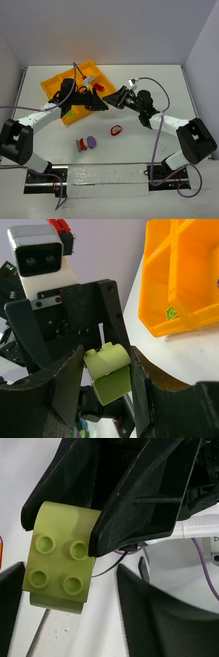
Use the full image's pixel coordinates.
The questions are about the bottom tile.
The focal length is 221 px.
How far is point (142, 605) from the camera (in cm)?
8.7
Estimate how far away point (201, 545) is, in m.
0.86
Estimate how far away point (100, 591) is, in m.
0.63
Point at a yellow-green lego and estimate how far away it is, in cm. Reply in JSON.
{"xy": [59, 556], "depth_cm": 10.4}
